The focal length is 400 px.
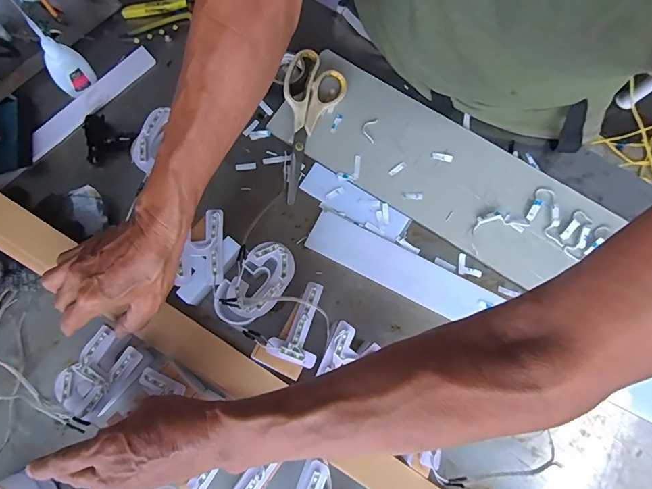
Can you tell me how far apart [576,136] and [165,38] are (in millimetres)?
513

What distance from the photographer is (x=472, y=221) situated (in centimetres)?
49.2

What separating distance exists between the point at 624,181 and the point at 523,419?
17.06 inches

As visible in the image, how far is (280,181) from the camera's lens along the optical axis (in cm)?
48.7

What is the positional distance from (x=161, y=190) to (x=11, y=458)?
34.6 cm

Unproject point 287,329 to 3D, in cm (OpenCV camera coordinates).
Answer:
(-4.1, 8.8, 41.1)

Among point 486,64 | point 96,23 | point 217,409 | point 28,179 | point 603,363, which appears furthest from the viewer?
point 96,23

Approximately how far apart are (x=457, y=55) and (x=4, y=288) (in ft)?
1.710

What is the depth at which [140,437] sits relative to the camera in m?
0.301

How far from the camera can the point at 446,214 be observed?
0.492 meters

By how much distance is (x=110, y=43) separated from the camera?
503 mm

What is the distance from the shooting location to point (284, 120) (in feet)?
1.614

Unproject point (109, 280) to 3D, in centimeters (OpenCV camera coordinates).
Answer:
(-18.1, 3.0, 31.7)

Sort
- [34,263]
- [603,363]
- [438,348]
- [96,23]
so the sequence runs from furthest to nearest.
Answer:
[96,23] > [34,263] > [438,348] > [603,363]

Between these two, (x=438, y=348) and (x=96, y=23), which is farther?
(x=96, y=23)

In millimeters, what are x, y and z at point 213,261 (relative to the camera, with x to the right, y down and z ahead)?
(-120, 18, 412)

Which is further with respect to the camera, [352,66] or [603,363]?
[352,66]

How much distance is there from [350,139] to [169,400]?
1.169ft

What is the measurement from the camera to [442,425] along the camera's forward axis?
25.0 centimetres

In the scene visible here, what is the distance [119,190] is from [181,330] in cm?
20.0

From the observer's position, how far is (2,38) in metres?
0.484

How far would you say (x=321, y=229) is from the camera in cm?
47.4

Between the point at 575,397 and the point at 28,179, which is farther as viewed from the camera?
the point at 28,179
